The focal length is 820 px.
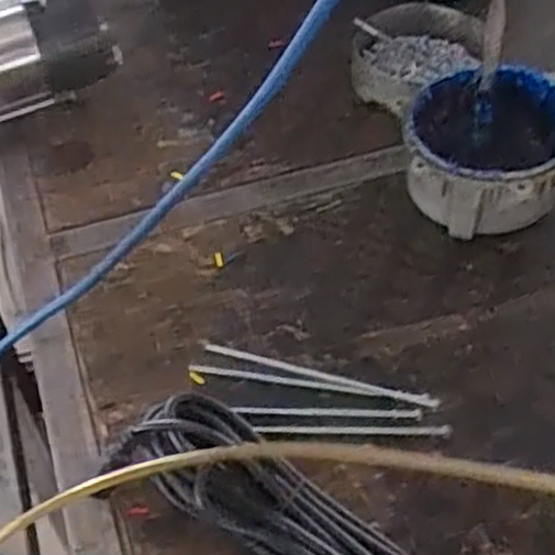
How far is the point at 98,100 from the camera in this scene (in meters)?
0.877

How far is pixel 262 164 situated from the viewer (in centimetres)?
83.2

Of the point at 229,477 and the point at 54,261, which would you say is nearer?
the point at 229,477

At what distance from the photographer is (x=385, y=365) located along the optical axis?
0.673 meters

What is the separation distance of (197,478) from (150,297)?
213mm

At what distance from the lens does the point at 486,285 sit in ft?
2.393

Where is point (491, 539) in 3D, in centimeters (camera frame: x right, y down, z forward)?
(15.1, 18.6, 58.4)

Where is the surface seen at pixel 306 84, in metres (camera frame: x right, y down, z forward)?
(0.030, -0.210, 0.916)

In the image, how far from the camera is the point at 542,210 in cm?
74.8

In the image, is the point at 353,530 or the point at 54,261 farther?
the point at 54,261

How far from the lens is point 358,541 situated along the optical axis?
534 millimetres

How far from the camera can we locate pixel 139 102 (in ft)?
2.910

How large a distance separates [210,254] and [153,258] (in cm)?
5.2

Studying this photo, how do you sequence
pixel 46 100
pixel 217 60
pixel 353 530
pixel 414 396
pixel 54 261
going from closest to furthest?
pixel 353 530
pixel 414 396
pixel 54 261
pixel 46 100
pixel 217 60

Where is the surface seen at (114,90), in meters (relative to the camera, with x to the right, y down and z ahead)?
(-0.176, -0.200, 0.884)

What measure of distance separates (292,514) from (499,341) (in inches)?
9.80

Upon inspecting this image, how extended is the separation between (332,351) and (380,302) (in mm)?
67

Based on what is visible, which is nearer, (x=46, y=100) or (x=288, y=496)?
(x=288, y=496)

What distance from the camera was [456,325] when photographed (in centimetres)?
70.0

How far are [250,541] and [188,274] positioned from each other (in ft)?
0.898

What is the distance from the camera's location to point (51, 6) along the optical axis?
2.724 feet

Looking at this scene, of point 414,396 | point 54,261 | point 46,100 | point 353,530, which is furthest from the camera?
point 46,100

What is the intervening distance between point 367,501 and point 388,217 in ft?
0.947
